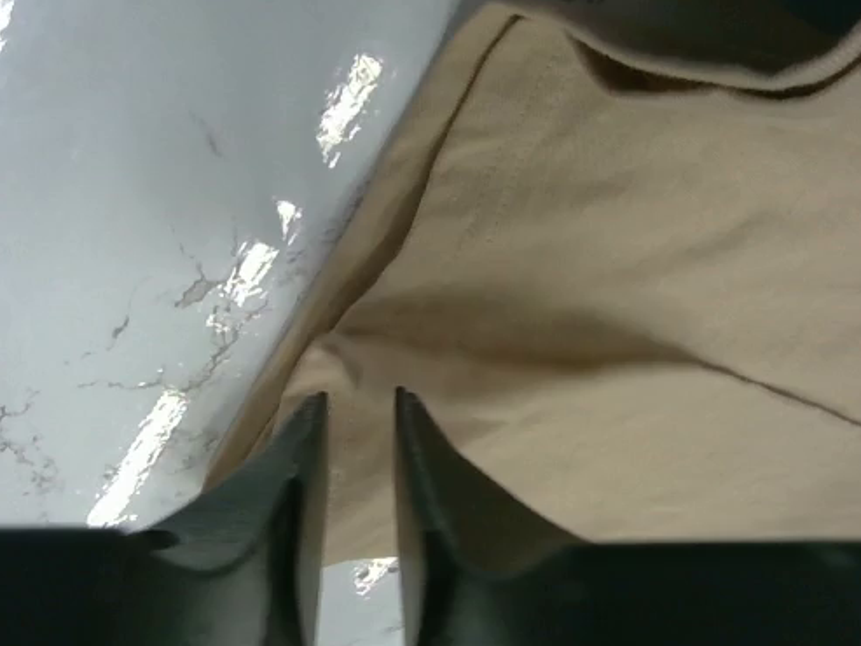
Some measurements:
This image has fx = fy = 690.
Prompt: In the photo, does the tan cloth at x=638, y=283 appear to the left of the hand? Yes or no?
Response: no

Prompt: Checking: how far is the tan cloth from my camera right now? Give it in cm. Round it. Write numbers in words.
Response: twenty centimetres

